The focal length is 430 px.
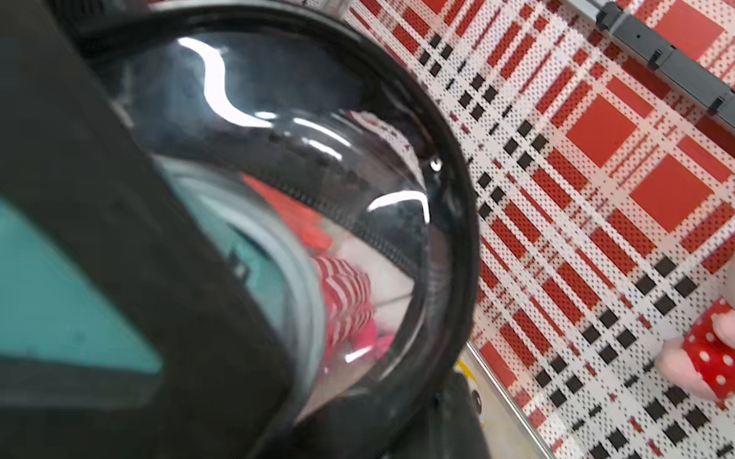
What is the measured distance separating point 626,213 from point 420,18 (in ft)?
1.480

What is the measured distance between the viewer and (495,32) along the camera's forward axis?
62.5 centimetres

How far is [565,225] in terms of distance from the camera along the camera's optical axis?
588mm

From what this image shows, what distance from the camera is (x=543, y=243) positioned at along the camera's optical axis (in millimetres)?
614

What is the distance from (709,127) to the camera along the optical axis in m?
0.451

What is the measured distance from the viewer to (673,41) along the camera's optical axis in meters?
0.464

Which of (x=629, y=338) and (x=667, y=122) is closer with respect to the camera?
(x=667, y=122)

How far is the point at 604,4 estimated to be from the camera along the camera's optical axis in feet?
1.569

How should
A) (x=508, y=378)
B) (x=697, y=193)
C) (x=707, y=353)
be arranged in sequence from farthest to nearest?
(x=508, y=378)
(x=697, y=193)
(x=707, y=353)

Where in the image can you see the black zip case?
(245, 89)

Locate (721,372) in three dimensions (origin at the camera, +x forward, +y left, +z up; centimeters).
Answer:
(39.4, -34.8, -13.1)

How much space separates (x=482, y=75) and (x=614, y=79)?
0.200 metres

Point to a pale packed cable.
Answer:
[304,270]

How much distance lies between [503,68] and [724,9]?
0.944 ft

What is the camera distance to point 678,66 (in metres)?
0.433

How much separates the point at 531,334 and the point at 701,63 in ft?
1.358

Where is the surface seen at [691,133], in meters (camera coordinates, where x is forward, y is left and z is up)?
(0.466, -0.397, 0.108)

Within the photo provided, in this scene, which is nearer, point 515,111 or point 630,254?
point 630,254

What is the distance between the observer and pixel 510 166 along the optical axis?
0.635 metres
